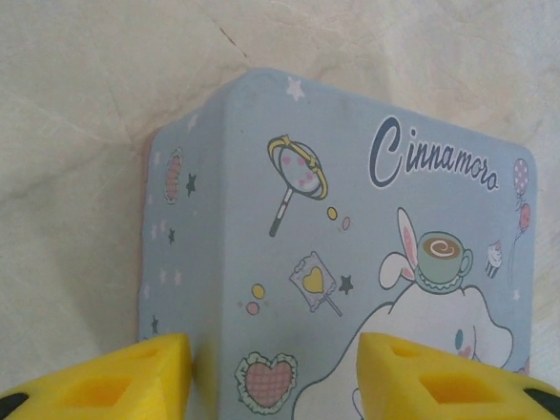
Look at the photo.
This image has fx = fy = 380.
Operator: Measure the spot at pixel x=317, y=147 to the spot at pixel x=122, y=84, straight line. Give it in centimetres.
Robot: 8.9 centimetres
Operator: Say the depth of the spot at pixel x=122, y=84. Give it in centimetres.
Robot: 14.4 centimetres
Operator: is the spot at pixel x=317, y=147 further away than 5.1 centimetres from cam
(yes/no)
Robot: yes
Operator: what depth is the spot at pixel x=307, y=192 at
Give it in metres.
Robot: 0.101 metres
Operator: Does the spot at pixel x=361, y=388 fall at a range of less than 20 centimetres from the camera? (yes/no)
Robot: yes
